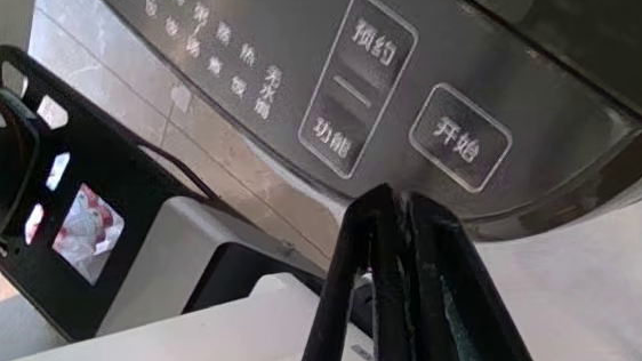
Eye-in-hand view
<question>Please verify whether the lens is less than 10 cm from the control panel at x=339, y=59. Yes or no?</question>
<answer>No.</answer>
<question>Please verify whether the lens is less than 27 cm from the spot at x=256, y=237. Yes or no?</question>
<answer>No.</answer>
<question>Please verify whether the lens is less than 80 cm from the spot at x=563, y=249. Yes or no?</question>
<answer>Yes.</answer>
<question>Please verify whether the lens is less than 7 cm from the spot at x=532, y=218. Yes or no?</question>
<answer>No.</answer>
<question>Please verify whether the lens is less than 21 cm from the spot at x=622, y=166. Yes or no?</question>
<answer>Yes.</answer>
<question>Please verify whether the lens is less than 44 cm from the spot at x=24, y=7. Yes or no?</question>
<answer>No.</answer>
